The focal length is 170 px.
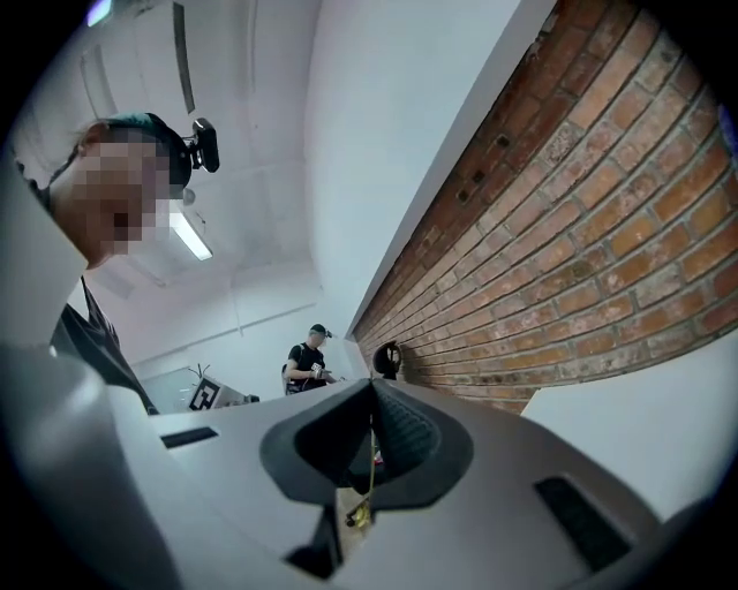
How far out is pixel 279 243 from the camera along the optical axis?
2569 millimetres

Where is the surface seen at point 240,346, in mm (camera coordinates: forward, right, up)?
(2190, -1966, -767)

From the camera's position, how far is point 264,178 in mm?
1574

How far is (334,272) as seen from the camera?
5.512 ft

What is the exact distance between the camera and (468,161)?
1.311ft

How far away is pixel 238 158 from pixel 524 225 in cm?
231.2

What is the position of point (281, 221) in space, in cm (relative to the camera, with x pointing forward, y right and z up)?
(223.7, -129.3, 105.9)

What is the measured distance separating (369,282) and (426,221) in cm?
46.2

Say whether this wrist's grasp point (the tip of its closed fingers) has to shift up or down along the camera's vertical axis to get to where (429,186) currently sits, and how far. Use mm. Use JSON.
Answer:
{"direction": "up", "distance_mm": 377}

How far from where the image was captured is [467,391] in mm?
680

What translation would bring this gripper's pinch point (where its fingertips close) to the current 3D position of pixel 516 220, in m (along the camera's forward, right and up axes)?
(0.246, 0.380, 0.246)

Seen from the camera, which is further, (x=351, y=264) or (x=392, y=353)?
(x=351, y=264)

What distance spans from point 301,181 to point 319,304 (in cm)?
182.9

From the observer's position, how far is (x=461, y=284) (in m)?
0.586

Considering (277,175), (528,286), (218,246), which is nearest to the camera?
(528,286)

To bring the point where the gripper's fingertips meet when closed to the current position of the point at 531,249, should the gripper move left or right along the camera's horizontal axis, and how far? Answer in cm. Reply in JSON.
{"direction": "right", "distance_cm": 40.9}

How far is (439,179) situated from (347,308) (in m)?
1.358

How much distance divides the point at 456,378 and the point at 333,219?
1.286 m

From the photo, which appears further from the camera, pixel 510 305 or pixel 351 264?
pixel 351 264

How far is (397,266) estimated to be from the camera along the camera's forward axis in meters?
0.935

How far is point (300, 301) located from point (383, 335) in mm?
1811

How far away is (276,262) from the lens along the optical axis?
285.9cm

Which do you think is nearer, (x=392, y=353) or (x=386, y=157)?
(x=386, y=157)

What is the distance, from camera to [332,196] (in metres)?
1.097

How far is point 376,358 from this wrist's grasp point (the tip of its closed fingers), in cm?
87.3

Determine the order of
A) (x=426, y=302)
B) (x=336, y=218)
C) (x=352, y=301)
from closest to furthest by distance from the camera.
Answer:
(x=426, y=302) → (x=336, y=218) → (x=352, y=301)

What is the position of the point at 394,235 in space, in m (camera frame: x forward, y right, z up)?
(0.633, 0.088, 0.225)
